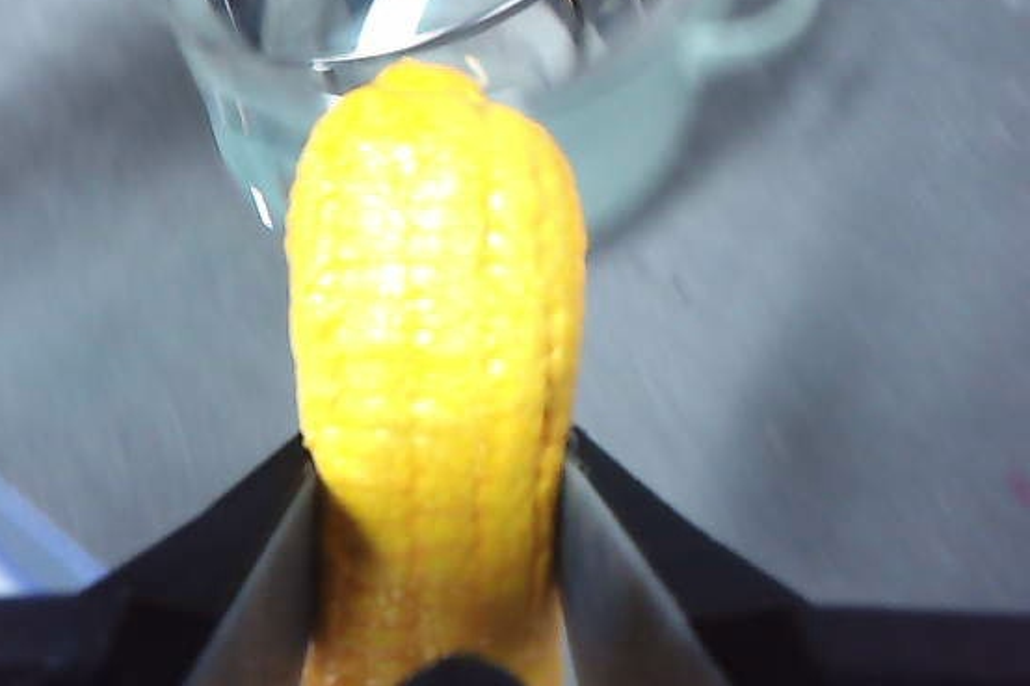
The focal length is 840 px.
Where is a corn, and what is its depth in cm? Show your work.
Pixel: (432, 398)
Endpoints: (298, 395), (573, 395)
Apparent size = 573 - 298 = 275 px
Actual size ≈ 3.6 cm
Distance from the camera = focal length · actual size / apparent size = 840 · 3.6 / 275 = 11.0 cm
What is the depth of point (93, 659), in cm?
5.4
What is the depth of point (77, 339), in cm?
42.0
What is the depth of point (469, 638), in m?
0.11
